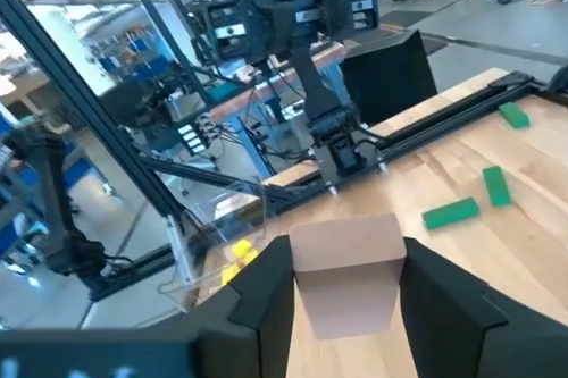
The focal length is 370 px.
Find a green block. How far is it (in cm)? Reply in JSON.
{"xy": [448, 215], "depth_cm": 51.8}
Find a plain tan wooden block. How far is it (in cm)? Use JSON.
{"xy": [349, 251], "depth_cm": 9.8}
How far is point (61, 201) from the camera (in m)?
0.74
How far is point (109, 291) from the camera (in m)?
0.79
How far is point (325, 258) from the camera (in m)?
0.10
